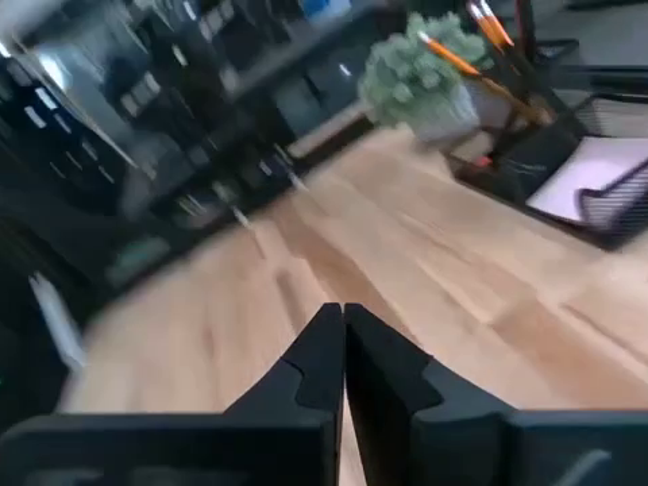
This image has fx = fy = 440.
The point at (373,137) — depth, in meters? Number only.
0.700
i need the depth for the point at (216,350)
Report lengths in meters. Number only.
0.455
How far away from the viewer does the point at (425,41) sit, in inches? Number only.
19.1
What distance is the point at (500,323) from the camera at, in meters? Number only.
0.306
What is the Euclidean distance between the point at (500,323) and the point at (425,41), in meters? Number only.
0.330
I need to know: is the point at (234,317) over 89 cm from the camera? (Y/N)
N
